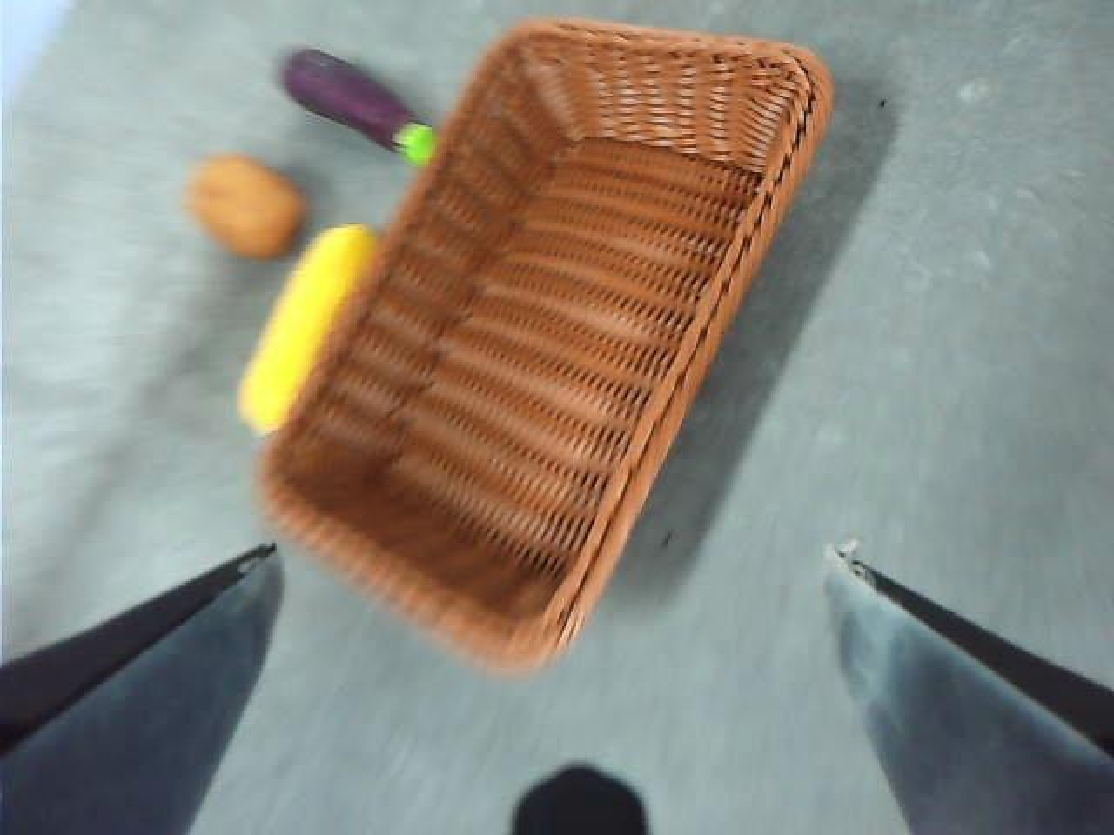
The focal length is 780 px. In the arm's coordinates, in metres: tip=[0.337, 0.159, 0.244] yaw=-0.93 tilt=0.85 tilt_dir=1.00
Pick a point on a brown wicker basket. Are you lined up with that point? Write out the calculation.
Brown wicker basket: at (557, 313)
Where the gripper would land, going straight down: (769, 682)
Gap right in the picture ≈ -0.089 m
Gap up in the picture ≈ 0.186 m
Picture right, in the arm's axes = (cos(yaw), sin(yaw)) = (cos(-0.93), sin(-0.93)) = (0.598, -0.802)
Picture up, in the arm's axes = (-sin(yaw), cos(yaw)) = (0.802, 0.598)
Move = gap right * picture right + gap up * picture up = -0.089 * (0.598, -0.802) + 0.186 * (0.802, 0.598) = (0.096, 0.183) m
New position = tip + move = (0.337, 0.159) + (0.096, 0.183) = (0.433, 0.342) m
Length of the move = sqrt(0.096^2 + 0.183^2) = 0.207 m
Lined up (within 0.02 m)? 0.207 >= 0.02, so no
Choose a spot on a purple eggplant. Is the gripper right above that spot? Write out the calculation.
Purple eggplant: at (350, 98)
Where the gripper would land, going straight down: (769, 682)
Gap right in the picture ≈ -0.216 m
Gap up in the picture ≈ 0.347 m
Picture right, in the arm's axes = (cos(yaw), sin(yaw)) = (cos(-0.93), sin(-0.93)) = (0.598, -0.802)
Picture up, in the arm's axes = (-sin(yaw), cos(yaw)) = (0.802, 0.598)
Move = gap right * picture right + gap up * picture up = -0.216 * (0.598, -0.802) + 0.347 * (0.802, 0.598) = (0.149, 0.381) m
New position = tip + move = (0.337, 0.159) + (0.149, 0.381) = (0.486, 0.540) m
Length of the move = sqrt(0.149^2 + 0.381^2) = 0.409 m
Lined up (within 0.02 m)? 0.409 >= 0.02, so no
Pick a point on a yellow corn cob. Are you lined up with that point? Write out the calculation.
Yellow corn cob: at (308, 320)
Where the gripper would land, going straight down: (769, 682)
Gap right in the picture ≈ -0.227 m
Gap up in the picture ≈ 0.193 m
Picture right, in the arm's axes = (cos(yaw), sin(yaw)) = (cos(-0.93), sin(-0.93)) = (0.598, -0.802)
Picture up, in the arm's axes = (-sin(yaw), cos(yaw)) = (0.802, 0.598)
Move = gap right * picture right + gap up * picture up = -0.227 * (0.598, -0.802) + 0.193 * (0.802, 0.598) = (0.019, 0.297) m
New position = tip + move = (0.337, 0.159) + (0.019, 0.297) = (0.356, 0.456) m
Length of the move = sqrt(0.019^2 + 0.297^2) = 0.298 m
Lined up (within 0.02 m)? 0.298 >= 0.02, so no
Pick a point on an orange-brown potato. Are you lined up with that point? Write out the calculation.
Orange-brown potato: at (249, 204)
Where the gripper would land, going straight down: (769, 682)
Gap right in the picture ≈ -0.275 m
Gap up in the picture ≈ 0.279 m
Picture right, in the arm's axes = (cos(yaw), sin(yaw)) = (cos(-0.93), sin(-0.93)) = (0.598, -0.802)
Picture up, in the arm's axes = (-sin(yaw), cos(yaw)) = (0.802, 0.598)
Move = gap right * picture right + gap up * picture up = -0.275 * (0.598, -0.802) + 0.279 * (0.802, 0.598) = (0.059, 0.387) m
New position = tip + move = (0.337, 0.159) + (0.059, 0.387) = (0.396, 0.546) m
Length of the move = sqrt(0.059^2 + 0.387^2) = 0.391 m
Lined up (within 0.02 m)? 0.391 >= 0.02, so no
